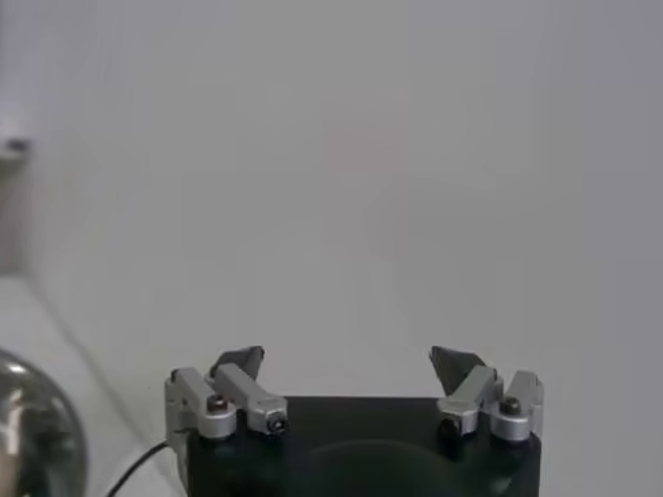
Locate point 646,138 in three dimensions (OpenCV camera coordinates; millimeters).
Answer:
(192, -67, 269)

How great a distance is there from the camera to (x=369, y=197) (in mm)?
374

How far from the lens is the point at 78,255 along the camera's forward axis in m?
0.708

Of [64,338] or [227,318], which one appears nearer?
[227,318]

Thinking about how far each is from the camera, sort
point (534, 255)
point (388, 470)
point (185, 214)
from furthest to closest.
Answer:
point (185, 214) > point (534, 255) > point (388, 470)

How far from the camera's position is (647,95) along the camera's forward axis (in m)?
0.269

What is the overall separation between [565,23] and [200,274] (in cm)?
42.4

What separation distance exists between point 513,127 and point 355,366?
230mm

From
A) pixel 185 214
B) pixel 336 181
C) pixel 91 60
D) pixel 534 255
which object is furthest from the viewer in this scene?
pixel 91 60

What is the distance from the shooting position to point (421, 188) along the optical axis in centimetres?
34.7

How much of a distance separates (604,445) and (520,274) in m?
0.121

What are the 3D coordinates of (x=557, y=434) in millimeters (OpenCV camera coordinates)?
(153, 126, 299)

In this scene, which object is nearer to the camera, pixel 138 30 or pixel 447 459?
pixel 447 459

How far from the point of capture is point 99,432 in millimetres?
589

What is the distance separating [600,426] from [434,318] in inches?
5.00

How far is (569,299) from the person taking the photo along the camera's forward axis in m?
0.293

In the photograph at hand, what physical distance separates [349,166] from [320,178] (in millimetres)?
32

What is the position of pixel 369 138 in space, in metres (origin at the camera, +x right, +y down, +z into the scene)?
(0.032, -0.094, 0.378)

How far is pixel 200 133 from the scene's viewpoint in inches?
20.20

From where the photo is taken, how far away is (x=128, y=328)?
0.623 metres

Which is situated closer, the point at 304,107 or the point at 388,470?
the point at 388,470

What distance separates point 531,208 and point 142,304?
50.5 cm

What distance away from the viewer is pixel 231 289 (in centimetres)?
48.6
